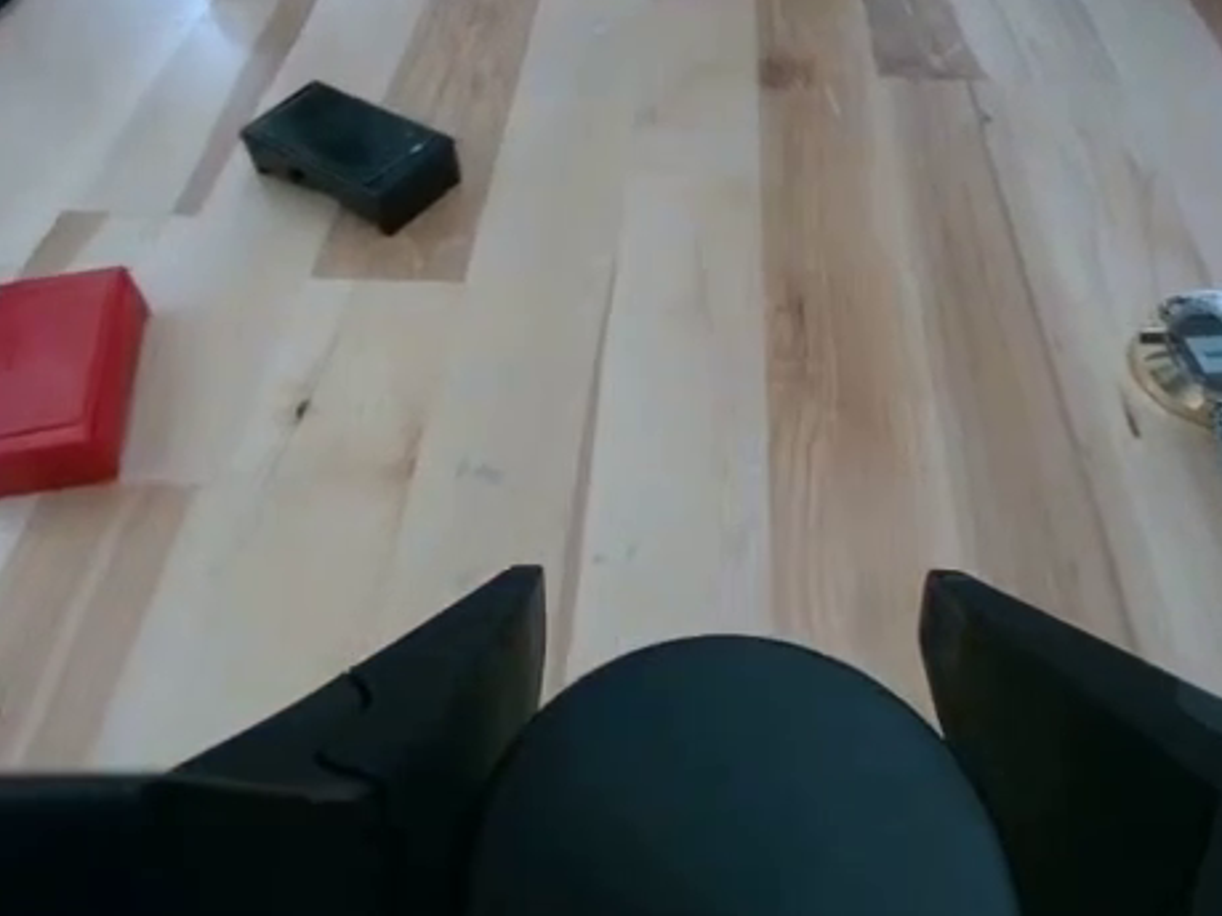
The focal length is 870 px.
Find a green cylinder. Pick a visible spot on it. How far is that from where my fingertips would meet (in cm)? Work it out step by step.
Where the fingertips would meet: at (741, 610), depth ≈ 10.9 cm
Green cylinder: at (736, 773), depth ≈ 7.3 cm
Ahead = object depth - fingertip depth = 7.3 - 10.9 = -3.6 cm
Right of the fingertips ≈ -0.4 cm
Down from the fingertips ≈ 0.8 cm
Distance = √(ahead² + right² + down²) = √((-3.6)² + (-0.4)² + 0.8²) = 3.7 cm
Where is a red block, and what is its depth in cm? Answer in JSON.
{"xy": [43, 379], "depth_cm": 21.0}
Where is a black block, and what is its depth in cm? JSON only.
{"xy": [352, 153], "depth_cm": 26.3}
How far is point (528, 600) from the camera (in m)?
0.096
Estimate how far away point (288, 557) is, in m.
0.199
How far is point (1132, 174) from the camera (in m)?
0.281
